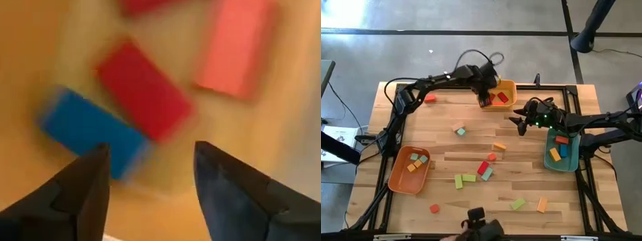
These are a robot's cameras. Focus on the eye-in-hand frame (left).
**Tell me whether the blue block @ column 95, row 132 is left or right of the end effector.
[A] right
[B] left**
[B]

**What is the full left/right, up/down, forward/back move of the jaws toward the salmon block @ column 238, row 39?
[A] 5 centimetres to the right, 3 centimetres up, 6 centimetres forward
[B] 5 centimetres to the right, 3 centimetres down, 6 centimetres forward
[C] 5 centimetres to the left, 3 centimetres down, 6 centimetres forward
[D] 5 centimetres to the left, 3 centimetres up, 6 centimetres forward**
[A]

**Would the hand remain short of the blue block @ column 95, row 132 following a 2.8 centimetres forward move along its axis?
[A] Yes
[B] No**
[A]

